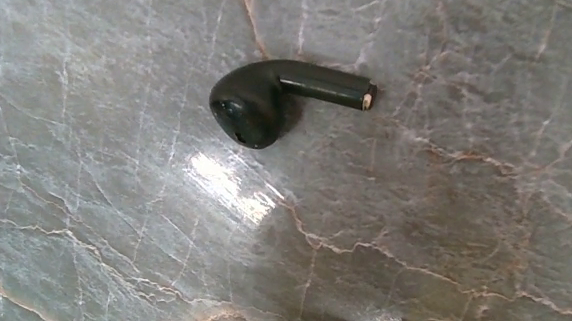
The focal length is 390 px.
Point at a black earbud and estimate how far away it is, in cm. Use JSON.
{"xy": [246, 99], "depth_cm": 7.4}
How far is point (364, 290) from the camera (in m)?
0.091
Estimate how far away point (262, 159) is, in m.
0.089
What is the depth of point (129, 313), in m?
0.116
